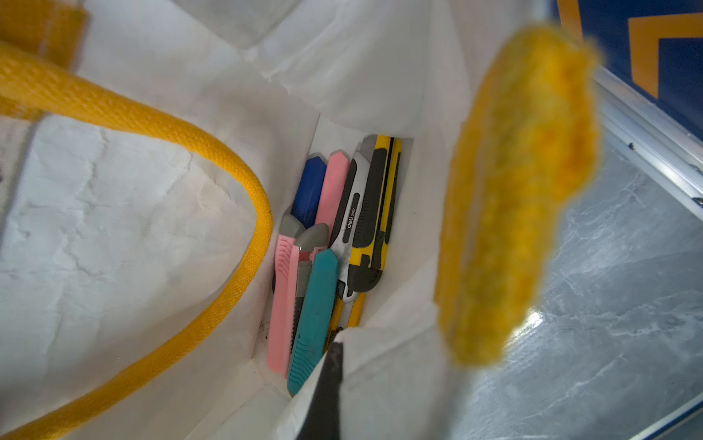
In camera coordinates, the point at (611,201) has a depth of 21 centimeters.
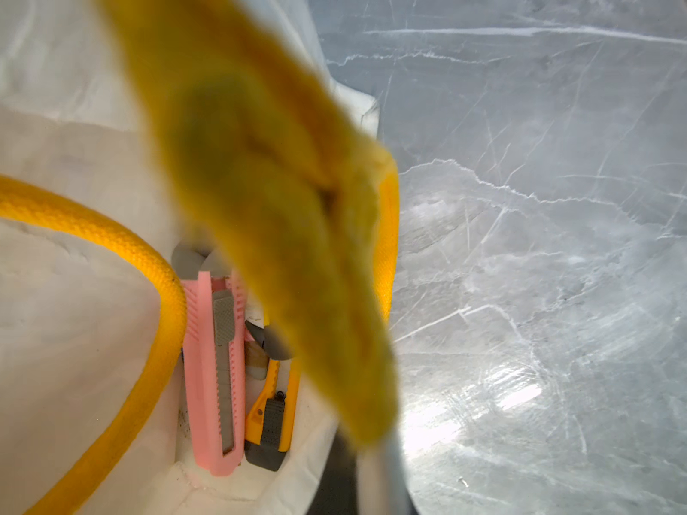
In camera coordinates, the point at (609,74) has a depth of 19 centimeters.
